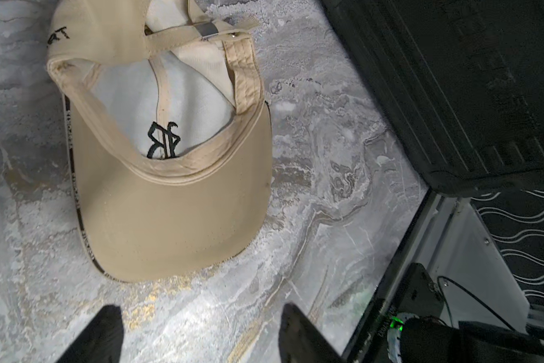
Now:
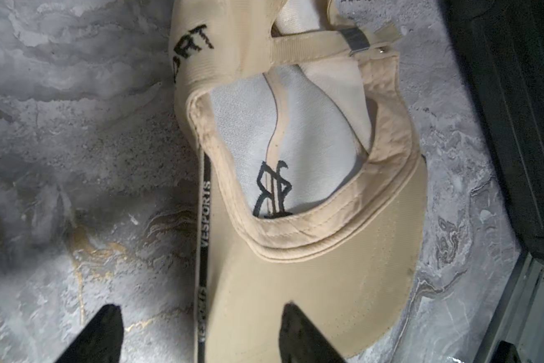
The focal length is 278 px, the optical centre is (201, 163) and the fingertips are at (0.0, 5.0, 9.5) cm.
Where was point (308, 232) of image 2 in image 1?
[190, 166]
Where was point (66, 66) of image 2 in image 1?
[0, 68]
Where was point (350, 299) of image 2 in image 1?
[225, 211]
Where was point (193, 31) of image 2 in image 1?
[58, 31]
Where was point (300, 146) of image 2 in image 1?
[186, 110]
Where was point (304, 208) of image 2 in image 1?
[187, 150]
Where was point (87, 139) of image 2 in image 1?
[17, 113]
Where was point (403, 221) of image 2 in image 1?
[257, 150]
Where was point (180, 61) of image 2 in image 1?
[48, 47]
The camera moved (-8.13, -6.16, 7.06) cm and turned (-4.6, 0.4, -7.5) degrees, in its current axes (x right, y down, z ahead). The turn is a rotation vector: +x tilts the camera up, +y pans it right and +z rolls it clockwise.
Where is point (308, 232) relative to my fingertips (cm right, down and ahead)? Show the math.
In image 1: (190, 166)
Lens distortion: small
Corrected for the turn = (190, 166) rotated by (4.6, -0.4, 7.5) degrees = (189, 142)
Shift in x = 189 - 308 = -119 px
Pixels from centre = 189 - 201 = -12 px
Depth = (focal length * move right - pixels from centre * move ahead) / shift = (278 * (-8.13) - (-12) * 7.06) / (-119) = (-2260.14 - (-84.72)) / (-119) = -2175.42 / (-119) = 18.3 cm
Right of the camera: about 7.1 cm
Down from the camera: about 4.3 cm
From the fingertips = (right, down, depth) - fingertips = (7.1, 4.3, 18.3) - (0.0, 5.0, 9.5) = (7.1, -0.7, 8.8) cm
Between the fingers? no
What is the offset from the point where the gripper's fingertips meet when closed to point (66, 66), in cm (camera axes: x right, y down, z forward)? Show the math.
In image 1: (0, 68)
Lens distortion: small
Corrected for the turn = (0, 68) rotated by (4.6, -0.4, 7.5) degrees = (6, 15)
Shift in x = 6 - 66 = -60 px
Pixels from centre = 6 - 201 = -195 px
Depth = (focal length * move right - pixels from centre * move ahead) / shift = (278 * (-8.13) - (-195) * 7.06) / (-60) = (-2260.14 - (-1376.7)) / (-60) = -883.44 / (-60) = 14.7 cm
Right of the camera: about -7.1 cm
Down from the camera: about -4.8 cm
From the fingertips = (right, down, depth) - fingertips = (-7.1, -4.8, 14.7) - (0.0, 5.0, 9.5) = (-7.1, -9.8, 5.2) cm
Between the fingers? no
